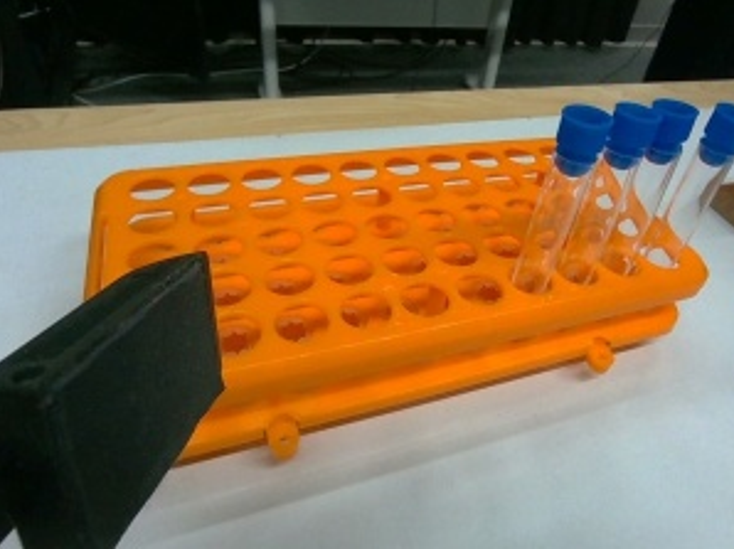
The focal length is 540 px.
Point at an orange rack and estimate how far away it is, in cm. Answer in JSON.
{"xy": [358, 242], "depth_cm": 21.7}
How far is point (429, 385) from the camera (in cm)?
20.3
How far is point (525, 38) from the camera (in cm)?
239.8
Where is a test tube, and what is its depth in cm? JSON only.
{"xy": [587, 121], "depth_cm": 16.8}
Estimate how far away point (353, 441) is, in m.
0.203
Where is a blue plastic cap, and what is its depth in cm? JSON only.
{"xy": [730, 124], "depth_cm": 19.1}
